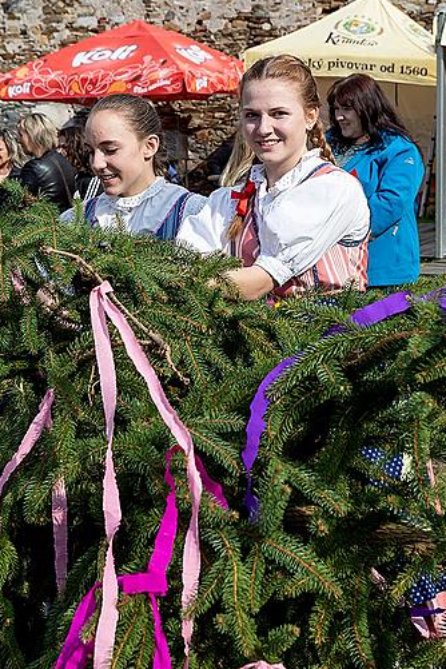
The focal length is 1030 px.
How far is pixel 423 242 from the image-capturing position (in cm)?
1203

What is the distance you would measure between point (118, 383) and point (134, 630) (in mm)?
479

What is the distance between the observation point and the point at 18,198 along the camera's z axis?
2.30m

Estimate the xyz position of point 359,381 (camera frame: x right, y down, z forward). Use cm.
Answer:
(22, 7, 165)

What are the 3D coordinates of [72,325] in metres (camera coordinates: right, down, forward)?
(-0.30, -0.02, 2.04)

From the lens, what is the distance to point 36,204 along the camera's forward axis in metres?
2.20

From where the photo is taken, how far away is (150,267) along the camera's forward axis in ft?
6.65

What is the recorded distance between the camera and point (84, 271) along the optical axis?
6.58ft

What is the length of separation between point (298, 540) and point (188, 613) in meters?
0.22

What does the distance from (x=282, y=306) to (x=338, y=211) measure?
65cm

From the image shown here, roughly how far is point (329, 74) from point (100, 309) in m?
9.12

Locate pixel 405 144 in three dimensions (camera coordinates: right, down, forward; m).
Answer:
(0.79, -0.82, 4.44)

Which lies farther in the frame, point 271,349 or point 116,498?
point 271,349

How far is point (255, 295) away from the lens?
237 cm

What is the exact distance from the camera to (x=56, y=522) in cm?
181

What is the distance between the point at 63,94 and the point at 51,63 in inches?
21.0

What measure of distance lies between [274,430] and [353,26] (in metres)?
10.1

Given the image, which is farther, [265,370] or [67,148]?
[67,148]

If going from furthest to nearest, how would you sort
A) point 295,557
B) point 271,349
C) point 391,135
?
point 391,135 → point 271,349 → point 295,557

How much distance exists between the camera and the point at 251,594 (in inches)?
62.8

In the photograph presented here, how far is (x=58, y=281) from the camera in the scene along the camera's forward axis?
6.63 feet

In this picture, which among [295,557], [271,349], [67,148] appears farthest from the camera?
[67,148]

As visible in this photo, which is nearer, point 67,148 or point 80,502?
point 80,502
